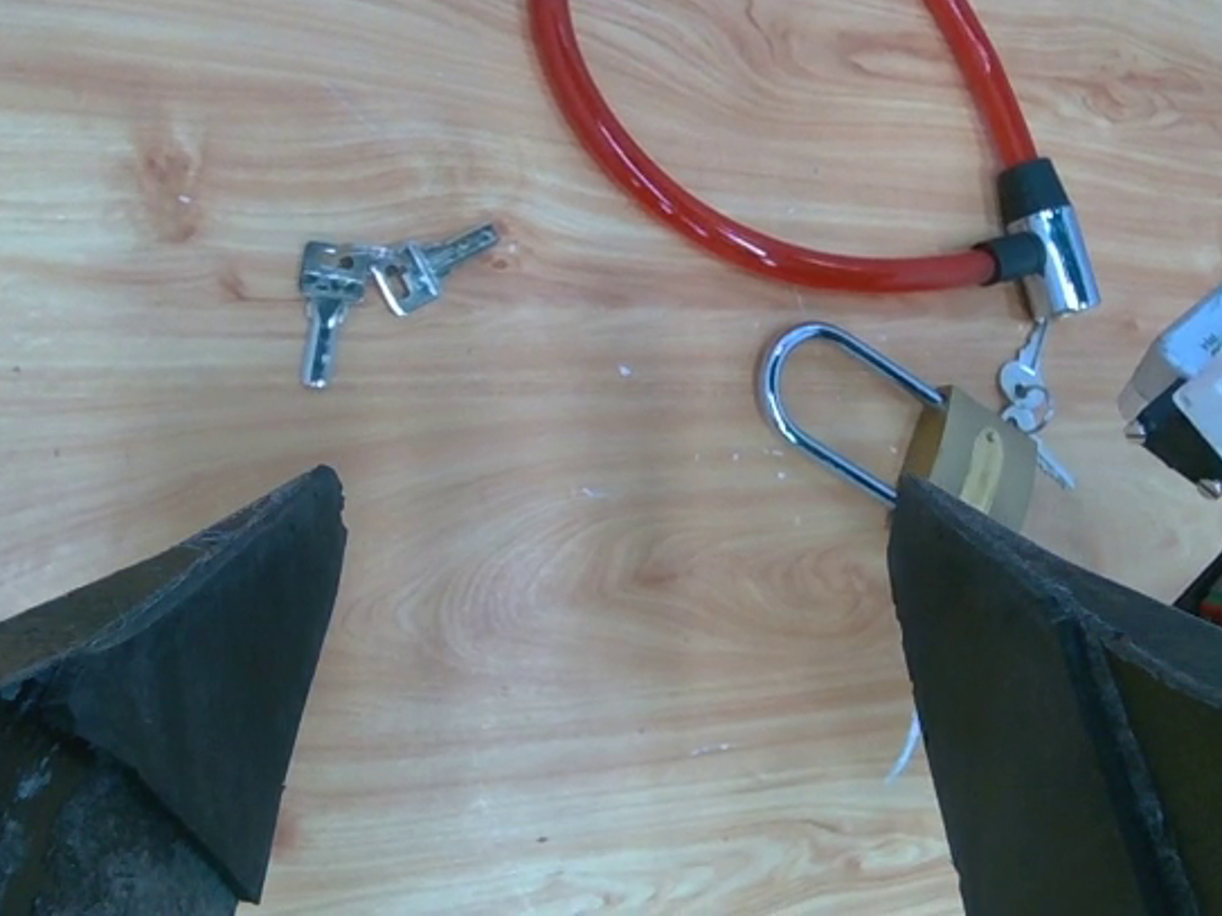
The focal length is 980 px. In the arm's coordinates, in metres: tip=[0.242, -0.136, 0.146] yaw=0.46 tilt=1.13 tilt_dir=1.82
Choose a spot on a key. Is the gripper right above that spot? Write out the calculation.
Key: pixel (410, 275)
Spot straight below the gripper: (417, 535)
Offset right in the image ~ -0.007 m
Offset up in the image ~ 0.074 m
Image right, in the arm's axes = (cos(yaw), sin(yaw)) = (cos(0.46), sin(0.46)) = (0.896, 0.444)
Image up, in the arm's axes = (-sin(yaw), cos(yaw)) = (-0.444, 0.896)
Move = offset right * image right + offset up * image up = -0.007 * (0.896, 0.444) + 0.074 * (-0.444, 0.896) = (-0.039, 0.063) m
Goal = tip + move = (0.242, -0.136) + (-0.039, 0.063) = (0.203, -0.073) m
Length of the move = sqrt((-0.039)**2 + 0.063**2) = 0.074 m
Lined up (within 0.02 m)? 0.074 >= 0.02, so no
